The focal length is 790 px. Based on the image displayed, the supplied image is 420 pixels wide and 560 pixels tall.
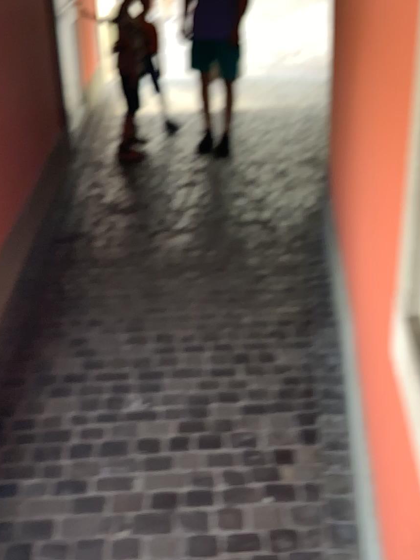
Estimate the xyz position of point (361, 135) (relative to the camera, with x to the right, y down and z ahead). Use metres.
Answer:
(0.52, -0.49, 2.68)

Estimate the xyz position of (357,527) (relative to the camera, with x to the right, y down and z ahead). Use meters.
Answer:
(0.40, 0.68, 2.12)

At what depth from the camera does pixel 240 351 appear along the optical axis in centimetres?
310

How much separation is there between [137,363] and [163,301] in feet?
1.86

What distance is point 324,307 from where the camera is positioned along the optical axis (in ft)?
11.3

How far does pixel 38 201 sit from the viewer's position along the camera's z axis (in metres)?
4.71

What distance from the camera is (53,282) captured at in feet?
12.4

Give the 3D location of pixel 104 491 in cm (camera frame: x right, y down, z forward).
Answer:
(-31, 62, 234)

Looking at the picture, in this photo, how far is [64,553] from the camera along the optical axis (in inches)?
82.8

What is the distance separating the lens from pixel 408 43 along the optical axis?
140 cm

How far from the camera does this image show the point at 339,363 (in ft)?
9.79

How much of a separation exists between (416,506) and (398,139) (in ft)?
2.47

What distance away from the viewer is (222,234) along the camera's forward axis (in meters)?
4.35

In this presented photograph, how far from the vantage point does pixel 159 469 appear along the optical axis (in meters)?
2.43
